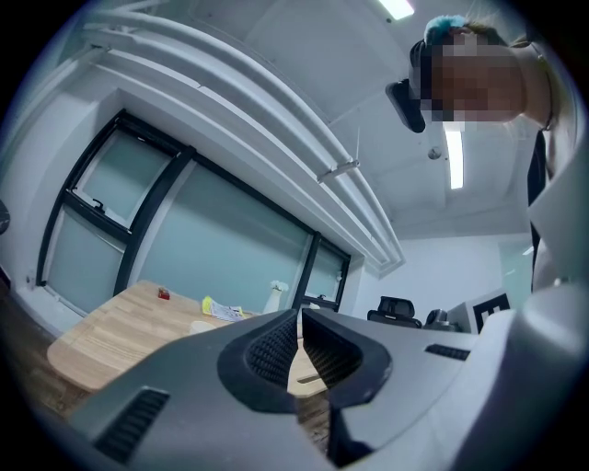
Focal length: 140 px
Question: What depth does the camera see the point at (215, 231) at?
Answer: approx. 1.07 m

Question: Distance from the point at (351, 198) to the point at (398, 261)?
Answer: approx. 2.06 m

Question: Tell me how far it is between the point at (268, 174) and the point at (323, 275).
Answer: approx. 1.46 m

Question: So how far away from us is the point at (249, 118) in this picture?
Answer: approx. 0.81 m

